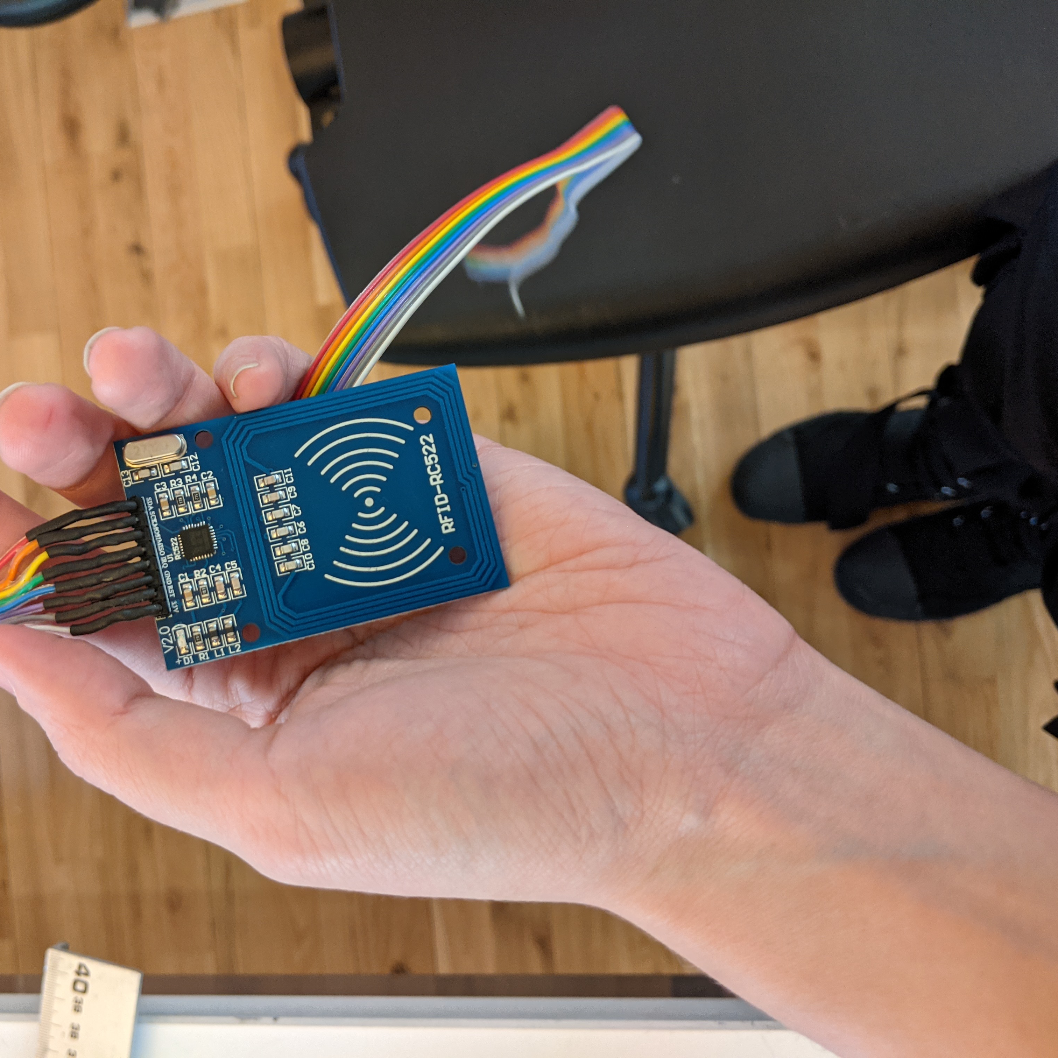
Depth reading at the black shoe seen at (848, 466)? About 83.2 centimetres.
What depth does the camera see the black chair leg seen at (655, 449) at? About 80.8 centimetres.
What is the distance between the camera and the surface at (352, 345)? About 50.0 centimetres.
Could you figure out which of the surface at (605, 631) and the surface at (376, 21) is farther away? The surface at (376, 21).
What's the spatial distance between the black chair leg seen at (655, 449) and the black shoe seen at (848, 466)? About 17.0 centimetres.
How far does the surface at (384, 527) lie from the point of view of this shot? About 48.4 centimetres.
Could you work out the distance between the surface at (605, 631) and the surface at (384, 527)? About 11.7 centimetres.
